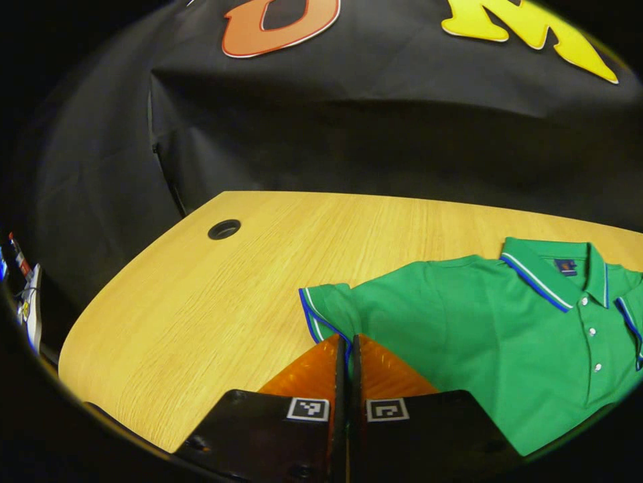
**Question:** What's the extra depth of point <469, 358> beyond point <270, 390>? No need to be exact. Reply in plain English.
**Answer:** It's 0.04 m farther away.

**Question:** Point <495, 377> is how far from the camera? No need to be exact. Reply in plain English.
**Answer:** Maybe 0.09 m.

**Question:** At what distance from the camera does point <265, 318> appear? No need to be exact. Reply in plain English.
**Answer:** Approximately 0.19 m.

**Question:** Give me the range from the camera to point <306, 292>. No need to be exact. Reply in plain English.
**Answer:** It's 0.18 m away.

